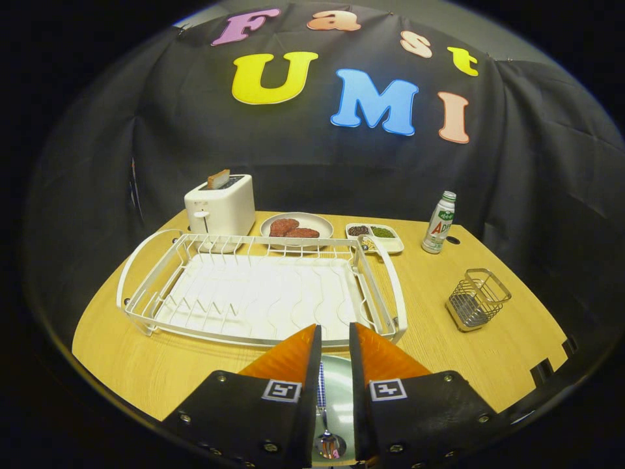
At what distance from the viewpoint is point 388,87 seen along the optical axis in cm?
61.8

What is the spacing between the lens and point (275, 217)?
2.066ft

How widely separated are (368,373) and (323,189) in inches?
31.04

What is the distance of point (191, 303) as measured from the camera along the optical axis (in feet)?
1.08

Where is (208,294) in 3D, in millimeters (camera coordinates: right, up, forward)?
(-197, -124, 348)

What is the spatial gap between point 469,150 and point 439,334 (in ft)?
3.11

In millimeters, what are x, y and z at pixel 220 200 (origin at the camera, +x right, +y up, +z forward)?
(-196, 83, 419)

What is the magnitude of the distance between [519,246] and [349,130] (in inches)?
38.21

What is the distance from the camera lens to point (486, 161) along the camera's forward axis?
2.417 feet

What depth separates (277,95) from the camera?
24.80 inches

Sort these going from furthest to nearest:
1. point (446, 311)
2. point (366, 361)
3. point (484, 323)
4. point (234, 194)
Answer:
point (234, 194) → point (446, 311) → point (484, 323) → point (366, 361)

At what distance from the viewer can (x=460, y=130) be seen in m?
0.69

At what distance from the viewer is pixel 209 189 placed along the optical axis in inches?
18.14

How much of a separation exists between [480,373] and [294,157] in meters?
0.88

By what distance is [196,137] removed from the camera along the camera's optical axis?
2.217 ft

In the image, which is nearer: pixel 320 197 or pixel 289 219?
pixel 289 219

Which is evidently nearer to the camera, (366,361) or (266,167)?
(366,361)
